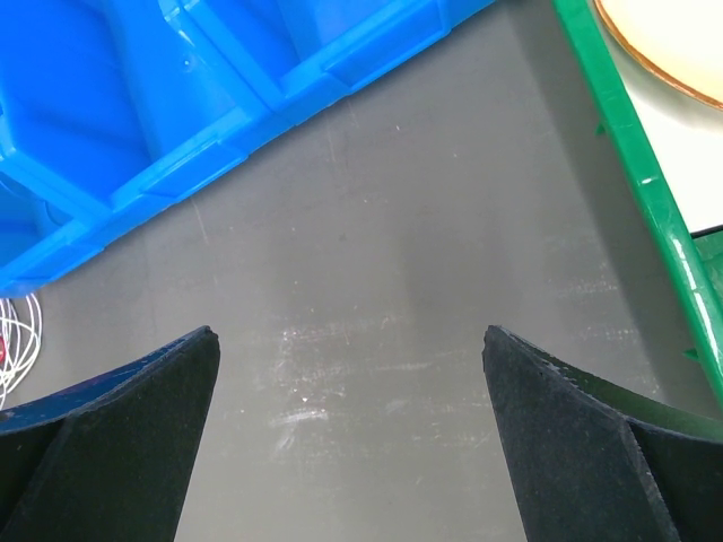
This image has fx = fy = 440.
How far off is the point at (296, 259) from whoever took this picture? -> 319 millimetres
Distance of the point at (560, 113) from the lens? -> 256 millimetres
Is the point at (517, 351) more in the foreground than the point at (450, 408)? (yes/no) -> yes
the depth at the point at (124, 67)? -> 382 millimetres
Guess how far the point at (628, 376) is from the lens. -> 240 millimetres
